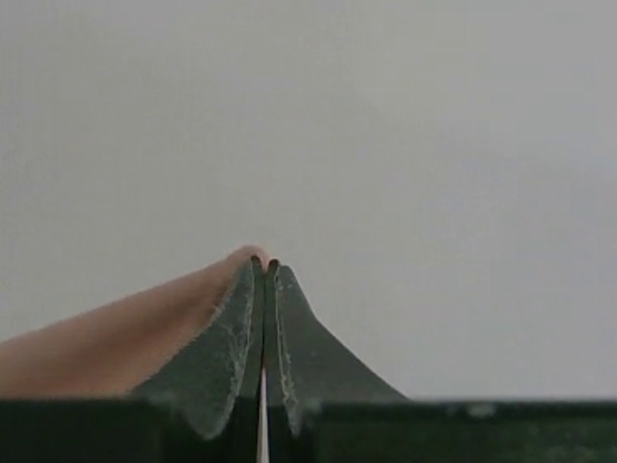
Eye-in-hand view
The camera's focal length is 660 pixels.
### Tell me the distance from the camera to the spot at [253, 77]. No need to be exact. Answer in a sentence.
The camera sees the spot at [253, 77] at a depth of 40 centimetres.

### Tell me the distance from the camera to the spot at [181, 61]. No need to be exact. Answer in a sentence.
The camera sees the spot at [181, 61] at a depth of 40 centimetres.

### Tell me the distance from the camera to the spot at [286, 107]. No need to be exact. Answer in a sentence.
The camera sees the spot at [286, 107] at a depth of 40 centimetres.

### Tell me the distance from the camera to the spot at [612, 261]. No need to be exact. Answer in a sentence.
The camera sees the spot at [612, 261] at a depth of 44 centimetres.

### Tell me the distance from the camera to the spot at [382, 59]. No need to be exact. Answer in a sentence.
The camera sees the spot at [382, 59] at a depth of 39 centimetres.

